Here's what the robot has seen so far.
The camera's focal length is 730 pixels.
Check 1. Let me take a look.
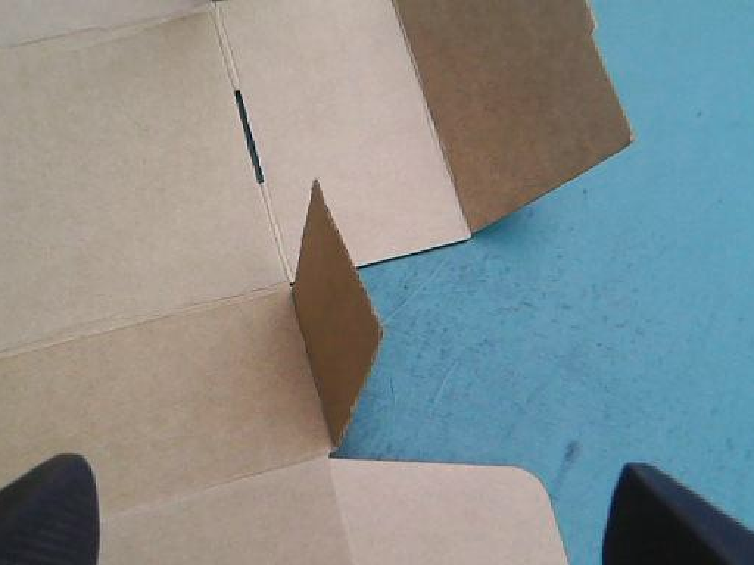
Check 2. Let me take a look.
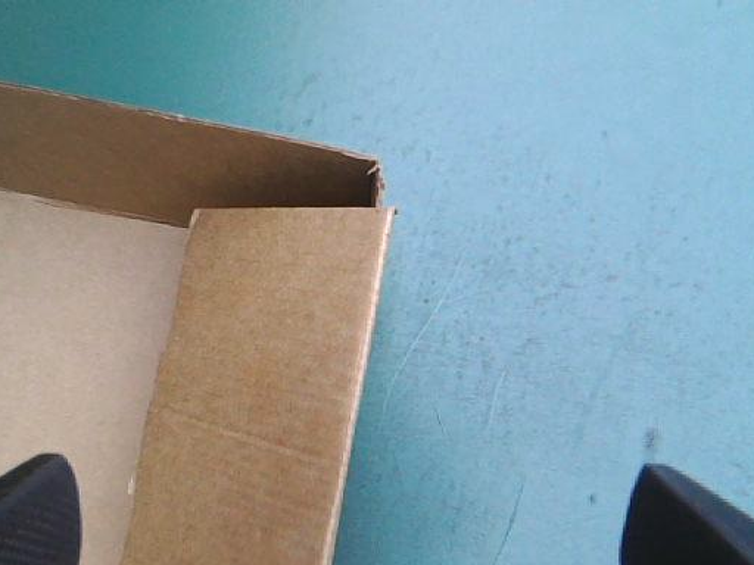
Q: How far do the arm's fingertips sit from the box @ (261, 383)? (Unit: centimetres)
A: 11.9 centimeters
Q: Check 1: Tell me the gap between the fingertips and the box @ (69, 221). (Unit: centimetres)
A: 32.3 centimeters
